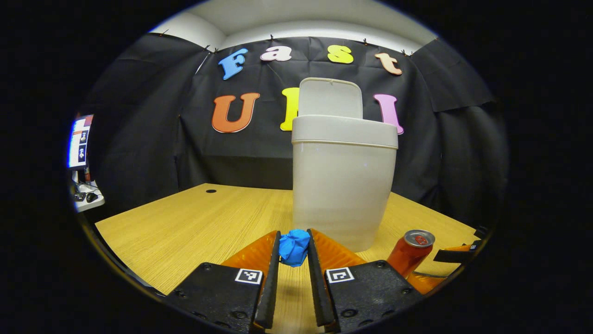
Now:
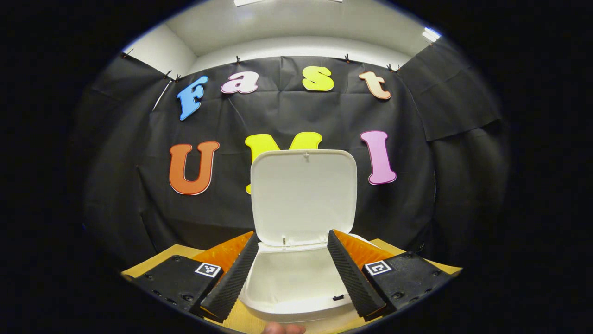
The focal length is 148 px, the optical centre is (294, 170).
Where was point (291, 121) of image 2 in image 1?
hidden
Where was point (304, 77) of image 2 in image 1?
[328, 52]
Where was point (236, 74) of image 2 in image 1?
[271, 47]
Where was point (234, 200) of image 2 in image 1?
[268, 135]
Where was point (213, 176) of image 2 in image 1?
[253, 117]
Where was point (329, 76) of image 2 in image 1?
[349, 53]
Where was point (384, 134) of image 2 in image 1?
[394, 98]
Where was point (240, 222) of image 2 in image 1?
[272, 153]
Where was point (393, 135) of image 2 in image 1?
[402, 101]
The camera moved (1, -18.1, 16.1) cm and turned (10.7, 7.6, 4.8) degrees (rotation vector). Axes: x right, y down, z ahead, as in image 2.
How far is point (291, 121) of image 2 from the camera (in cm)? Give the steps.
Same point in image 1: hidden, so can't triangulate
Estimated depth ≈ 60.8 cm
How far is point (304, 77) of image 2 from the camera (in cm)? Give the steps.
Same point in image 1: (328, 52)
Lens distortion: too large to triangulate
Estimated depth ≈ 64.8 cm
